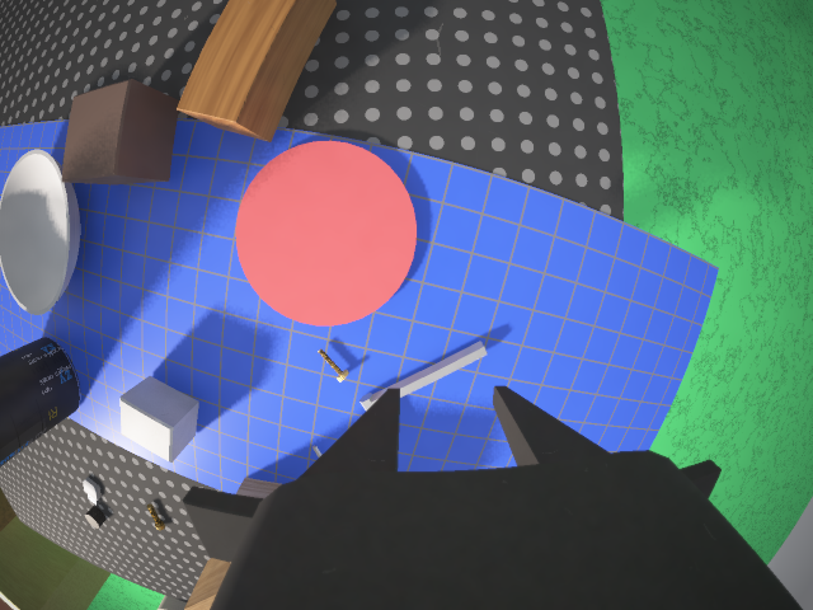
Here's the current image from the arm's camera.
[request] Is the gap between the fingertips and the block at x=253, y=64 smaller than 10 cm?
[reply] No.
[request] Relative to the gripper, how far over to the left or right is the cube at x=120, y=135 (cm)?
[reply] 14.5 cm left.
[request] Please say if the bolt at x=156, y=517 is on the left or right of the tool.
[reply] Left.
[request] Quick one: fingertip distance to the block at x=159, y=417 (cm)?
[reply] Approximately 15.9 cm.
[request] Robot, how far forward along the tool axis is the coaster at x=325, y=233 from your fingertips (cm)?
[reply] Approximately 5.4 cm.
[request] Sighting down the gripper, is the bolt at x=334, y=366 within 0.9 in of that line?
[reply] No.
